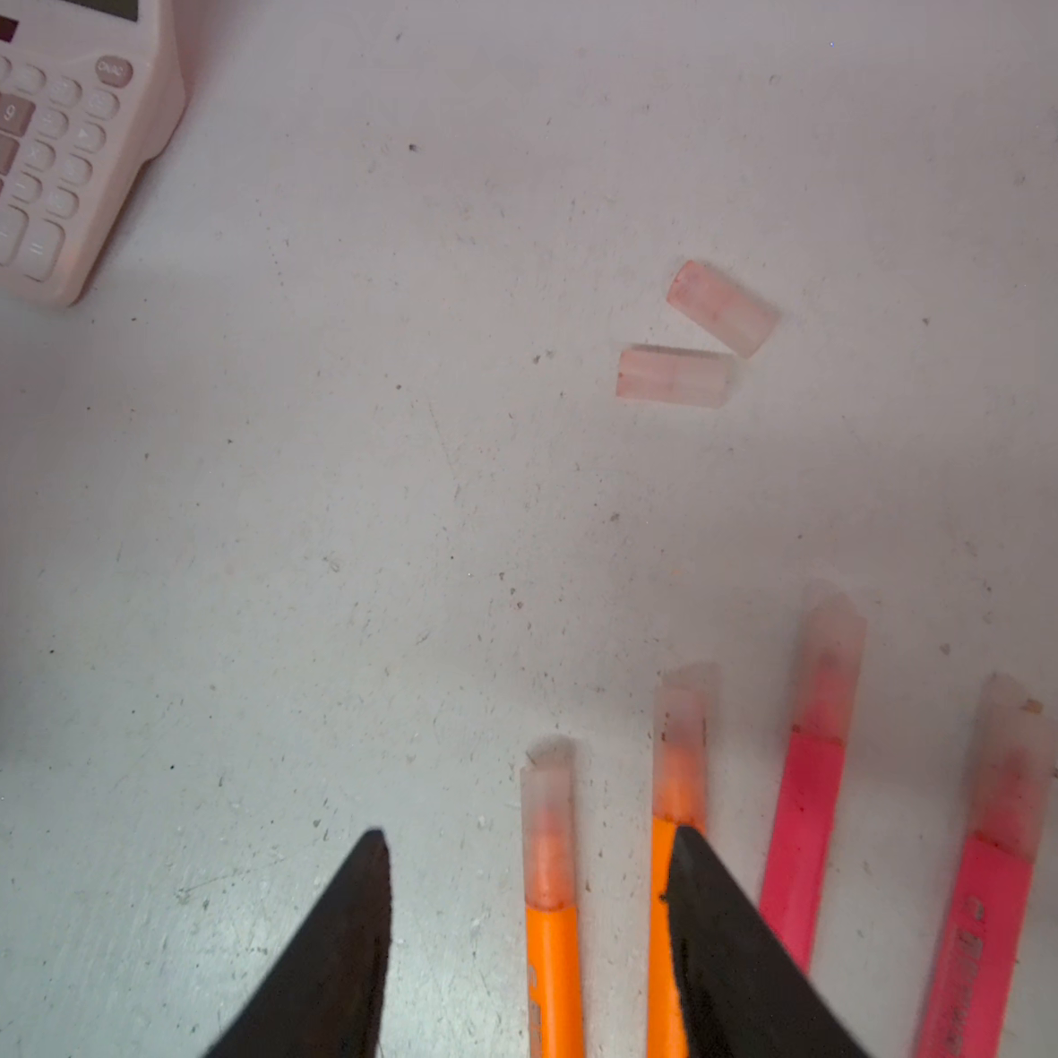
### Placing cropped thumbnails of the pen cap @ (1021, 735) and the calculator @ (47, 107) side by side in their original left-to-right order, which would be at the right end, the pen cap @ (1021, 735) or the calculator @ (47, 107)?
the pen cap

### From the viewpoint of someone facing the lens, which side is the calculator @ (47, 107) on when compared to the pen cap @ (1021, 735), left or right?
right

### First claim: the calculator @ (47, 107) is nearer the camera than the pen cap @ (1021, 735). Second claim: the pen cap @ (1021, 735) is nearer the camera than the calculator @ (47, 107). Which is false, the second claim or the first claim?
the first claim

